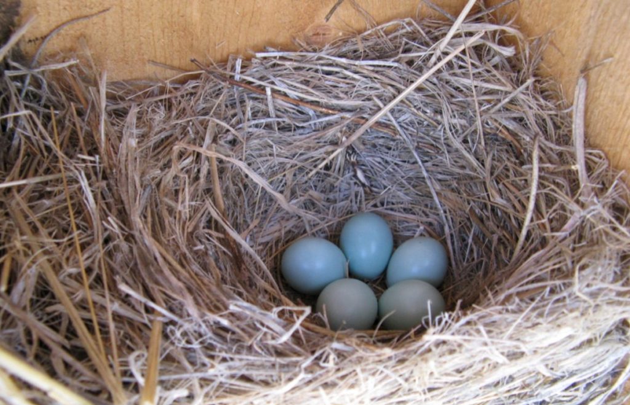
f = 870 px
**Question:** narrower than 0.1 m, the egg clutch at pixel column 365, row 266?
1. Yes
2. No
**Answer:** 1. Yes

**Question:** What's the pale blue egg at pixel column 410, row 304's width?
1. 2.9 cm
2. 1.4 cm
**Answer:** 2. 1.4 cm

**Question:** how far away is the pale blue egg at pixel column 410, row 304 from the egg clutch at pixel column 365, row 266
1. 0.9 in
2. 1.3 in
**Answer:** 2. 1.3 in

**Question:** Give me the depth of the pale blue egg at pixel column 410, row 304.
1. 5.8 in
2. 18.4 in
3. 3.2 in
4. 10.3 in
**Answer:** 4. 10.3 in

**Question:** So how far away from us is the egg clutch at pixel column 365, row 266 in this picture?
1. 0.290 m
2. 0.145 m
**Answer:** 1. 0.290 m

